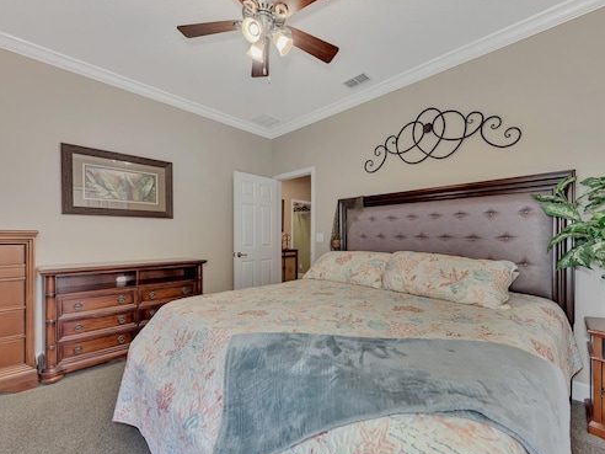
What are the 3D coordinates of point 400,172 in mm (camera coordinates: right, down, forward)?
(1056, -571, 3037)

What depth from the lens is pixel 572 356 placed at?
5.95ft

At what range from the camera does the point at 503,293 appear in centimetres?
178

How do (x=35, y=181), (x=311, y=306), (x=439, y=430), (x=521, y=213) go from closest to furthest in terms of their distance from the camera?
(x=439, y=430) → (x=311, y=306) → (x=521, y=213) → (x=35, y=181)

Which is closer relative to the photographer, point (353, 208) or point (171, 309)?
point (171, 309)

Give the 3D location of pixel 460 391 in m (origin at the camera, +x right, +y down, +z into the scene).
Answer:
(0.44, 0.46, 0.76)

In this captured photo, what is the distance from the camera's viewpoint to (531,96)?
2.25 m

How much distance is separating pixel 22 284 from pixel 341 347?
2.64m

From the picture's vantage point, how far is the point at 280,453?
30.9 inches

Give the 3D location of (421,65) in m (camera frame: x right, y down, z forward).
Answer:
(1.16, -1.56, 2.79)

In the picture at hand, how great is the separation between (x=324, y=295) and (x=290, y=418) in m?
1.26

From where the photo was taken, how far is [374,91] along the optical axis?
323 centimetres

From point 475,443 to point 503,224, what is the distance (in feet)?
6.91

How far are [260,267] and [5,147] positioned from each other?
2.86 m

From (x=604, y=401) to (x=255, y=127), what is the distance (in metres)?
4.45

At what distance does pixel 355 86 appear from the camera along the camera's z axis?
10.5 feet

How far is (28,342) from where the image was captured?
2298mm

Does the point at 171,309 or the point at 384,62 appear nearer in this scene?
the point at 171,309

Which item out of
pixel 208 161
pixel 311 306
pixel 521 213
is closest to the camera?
pixel 311 306

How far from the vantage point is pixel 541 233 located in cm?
208

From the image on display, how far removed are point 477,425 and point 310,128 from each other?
3.82 meters

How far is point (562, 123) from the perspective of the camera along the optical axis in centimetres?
210

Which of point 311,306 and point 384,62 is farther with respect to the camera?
point 384,62
